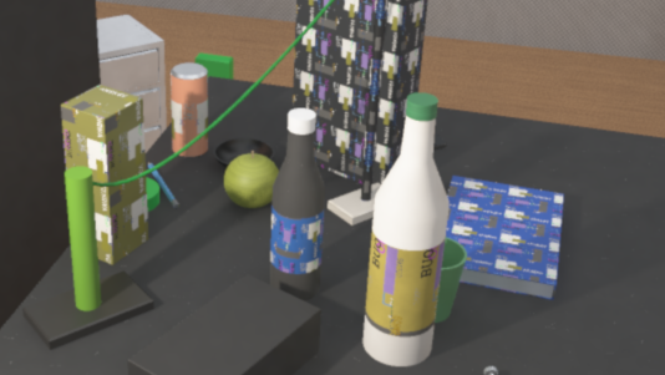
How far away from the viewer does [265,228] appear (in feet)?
4.253

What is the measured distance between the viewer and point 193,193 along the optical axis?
1.363m

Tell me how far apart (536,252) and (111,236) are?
1.725 ft

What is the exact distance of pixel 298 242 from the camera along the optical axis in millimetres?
1121

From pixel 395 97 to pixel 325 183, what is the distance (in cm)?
17.5

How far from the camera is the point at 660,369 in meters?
1.098

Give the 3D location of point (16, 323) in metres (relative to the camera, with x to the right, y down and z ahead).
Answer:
(-0.355, 0.153, 1.099)

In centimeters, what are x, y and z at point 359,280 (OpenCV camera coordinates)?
(3.2, 11.4, 120.7)

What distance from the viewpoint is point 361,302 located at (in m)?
1.170

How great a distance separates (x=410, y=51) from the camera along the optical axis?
1297 millimetres

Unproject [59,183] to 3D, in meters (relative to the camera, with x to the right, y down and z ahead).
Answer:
(-0.471, -0.006, 1.674)

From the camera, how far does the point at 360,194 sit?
1.355 m

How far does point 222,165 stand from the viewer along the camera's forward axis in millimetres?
1409

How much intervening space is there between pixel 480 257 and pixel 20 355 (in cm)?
55.5

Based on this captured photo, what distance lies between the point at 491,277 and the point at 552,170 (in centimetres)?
33.4

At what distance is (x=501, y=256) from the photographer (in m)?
1.233
